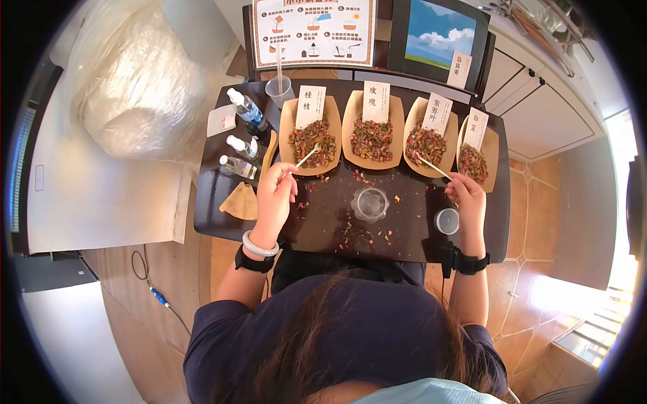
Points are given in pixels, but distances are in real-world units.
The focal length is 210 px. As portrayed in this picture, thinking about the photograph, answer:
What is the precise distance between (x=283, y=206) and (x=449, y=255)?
0.31 m

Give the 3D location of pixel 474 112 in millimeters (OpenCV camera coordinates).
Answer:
(335, -220, 347)

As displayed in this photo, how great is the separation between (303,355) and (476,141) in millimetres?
522

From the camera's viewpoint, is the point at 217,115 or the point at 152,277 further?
the point at 152,277

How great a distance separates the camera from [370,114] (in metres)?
0.40

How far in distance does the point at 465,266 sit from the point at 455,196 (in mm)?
134

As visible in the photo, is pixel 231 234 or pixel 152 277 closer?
pixel 231 234

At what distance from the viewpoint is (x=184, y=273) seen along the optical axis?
1109 mm

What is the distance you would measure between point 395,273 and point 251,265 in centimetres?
28.7

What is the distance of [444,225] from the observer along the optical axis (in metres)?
0.38

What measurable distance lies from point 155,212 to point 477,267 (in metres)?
1.69

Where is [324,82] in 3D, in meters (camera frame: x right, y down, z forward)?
(-0.008, -0.274, 0.391)

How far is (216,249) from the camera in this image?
1101 mm

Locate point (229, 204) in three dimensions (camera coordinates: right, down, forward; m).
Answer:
(-0.212, -0.007, 0.415)

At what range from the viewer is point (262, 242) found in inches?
12.28

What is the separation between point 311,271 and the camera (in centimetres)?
41.8

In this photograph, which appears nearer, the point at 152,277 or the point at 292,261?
the point at 292,261

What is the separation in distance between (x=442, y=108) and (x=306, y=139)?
0.31m

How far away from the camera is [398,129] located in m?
0.39

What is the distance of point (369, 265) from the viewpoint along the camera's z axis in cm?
40.3

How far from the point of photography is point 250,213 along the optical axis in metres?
0.41
